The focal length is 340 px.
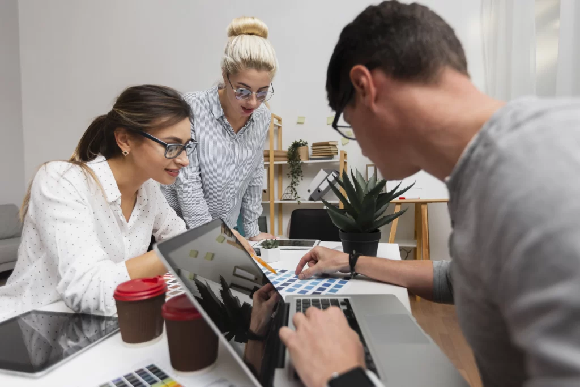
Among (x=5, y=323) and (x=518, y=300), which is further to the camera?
(x=5, y=323)

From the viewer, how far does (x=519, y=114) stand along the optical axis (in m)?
0.38

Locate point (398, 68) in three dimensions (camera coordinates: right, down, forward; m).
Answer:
(0.17, -0.20, 0.54)

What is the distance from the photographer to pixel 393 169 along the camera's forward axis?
63cm

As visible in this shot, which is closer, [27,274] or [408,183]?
[27,274]

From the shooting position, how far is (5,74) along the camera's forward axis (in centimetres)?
418

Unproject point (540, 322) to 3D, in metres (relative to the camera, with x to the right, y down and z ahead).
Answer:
(0.20, 0.10, 0.28)

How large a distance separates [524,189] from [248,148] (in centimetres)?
160

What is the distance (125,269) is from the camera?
0.85 meters

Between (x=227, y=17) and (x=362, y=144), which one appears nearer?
(x=362, y=144)

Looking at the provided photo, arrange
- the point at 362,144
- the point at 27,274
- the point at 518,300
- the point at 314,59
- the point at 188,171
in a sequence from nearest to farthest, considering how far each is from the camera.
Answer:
1. the point at 518,300
2. the point at 362,144
3. the point at 27,274
4. the point at 188,171
5. the point at 314,59

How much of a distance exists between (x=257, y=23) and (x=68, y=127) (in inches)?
147

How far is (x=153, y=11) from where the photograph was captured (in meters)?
3.85

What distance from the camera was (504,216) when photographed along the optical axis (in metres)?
0.32

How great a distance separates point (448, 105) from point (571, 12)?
195 cm

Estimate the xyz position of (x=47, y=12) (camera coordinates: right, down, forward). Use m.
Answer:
(-2.97, -2.22, 4.21)

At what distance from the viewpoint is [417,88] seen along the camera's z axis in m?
0.53

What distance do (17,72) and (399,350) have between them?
5.48 metres

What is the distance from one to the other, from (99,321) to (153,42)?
3.90m

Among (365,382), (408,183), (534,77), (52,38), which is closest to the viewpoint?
(365,382)

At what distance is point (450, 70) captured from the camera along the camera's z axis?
538 mm

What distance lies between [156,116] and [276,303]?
31.2 inches

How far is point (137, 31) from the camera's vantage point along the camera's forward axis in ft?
12.9
